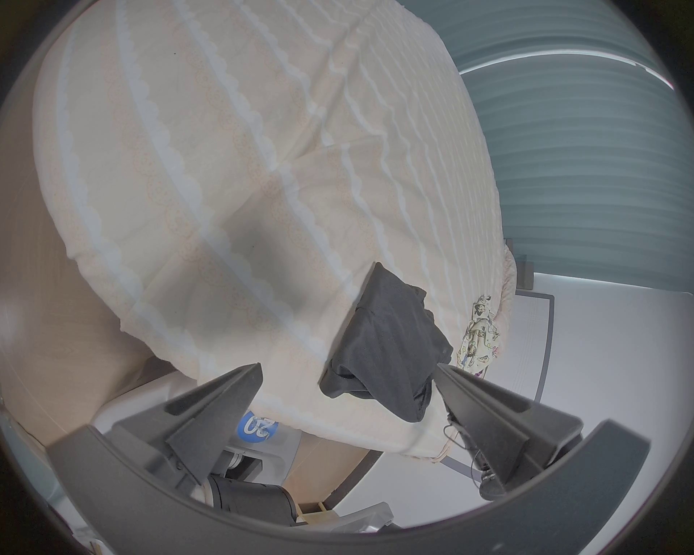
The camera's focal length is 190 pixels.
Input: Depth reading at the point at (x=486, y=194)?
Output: 26.7 in.
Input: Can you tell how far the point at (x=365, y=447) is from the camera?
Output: 12.0 in.
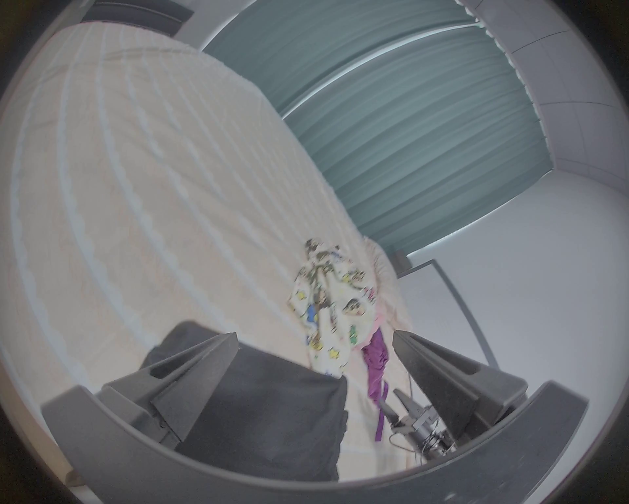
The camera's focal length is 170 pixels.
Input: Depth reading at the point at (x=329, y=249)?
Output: 16.8 in.
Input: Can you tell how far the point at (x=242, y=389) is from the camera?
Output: 5.5 in.
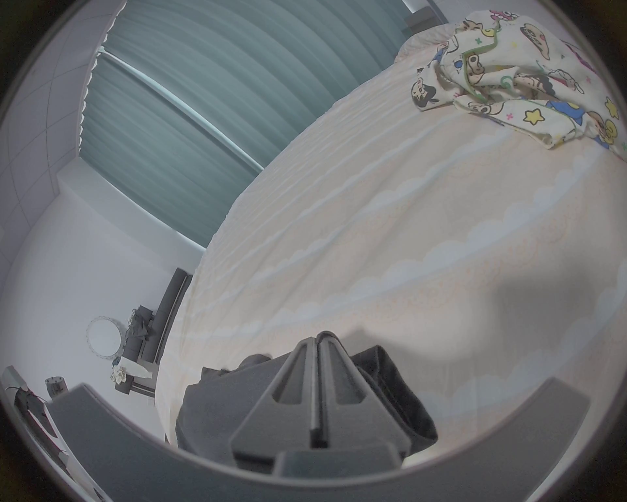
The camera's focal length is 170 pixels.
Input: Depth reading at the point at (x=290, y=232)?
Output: 9.7 in.
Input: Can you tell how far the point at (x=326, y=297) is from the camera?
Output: 5.4 in.
